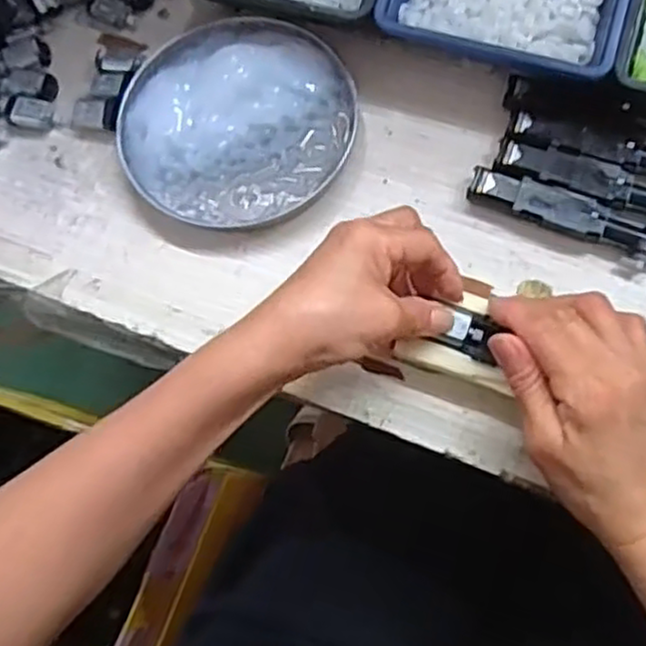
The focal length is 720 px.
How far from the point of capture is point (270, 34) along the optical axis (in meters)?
0.464

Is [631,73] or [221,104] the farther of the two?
[221,104]

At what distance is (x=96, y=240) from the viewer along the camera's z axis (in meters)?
0.460

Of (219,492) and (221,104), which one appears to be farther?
(219,492)

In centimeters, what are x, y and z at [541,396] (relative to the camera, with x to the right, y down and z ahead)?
(10.3, 3.3, 33.7)

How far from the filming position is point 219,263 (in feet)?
1.455

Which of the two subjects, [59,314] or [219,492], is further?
[219,492]

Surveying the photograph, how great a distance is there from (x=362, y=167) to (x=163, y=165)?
12.3 centimetres

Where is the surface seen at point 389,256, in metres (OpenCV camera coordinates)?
(0.034, -0.034, 0.351)

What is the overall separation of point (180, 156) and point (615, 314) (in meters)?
0.274

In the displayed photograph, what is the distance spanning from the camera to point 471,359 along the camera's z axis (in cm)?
39.1

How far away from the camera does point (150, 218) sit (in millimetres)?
457

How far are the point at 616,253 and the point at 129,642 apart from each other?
0.520 m

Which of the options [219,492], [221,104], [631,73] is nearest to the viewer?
[631,73]

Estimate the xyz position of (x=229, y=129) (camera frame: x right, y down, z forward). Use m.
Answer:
(-0.056, -0.122, 0.446)

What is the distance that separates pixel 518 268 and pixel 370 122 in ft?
0.438

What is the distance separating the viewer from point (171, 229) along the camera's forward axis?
1.491ft

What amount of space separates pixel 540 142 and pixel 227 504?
1.746ft

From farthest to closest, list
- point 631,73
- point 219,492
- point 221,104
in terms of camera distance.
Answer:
point 219,492 > point 221,104 > point 631,73

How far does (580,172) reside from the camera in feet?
1.339

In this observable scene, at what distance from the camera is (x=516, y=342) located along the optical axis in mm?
342

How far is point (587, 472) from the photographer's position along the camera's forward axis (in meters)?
0.327

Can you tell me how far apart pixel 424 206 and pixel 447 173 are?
2.6 centimetres
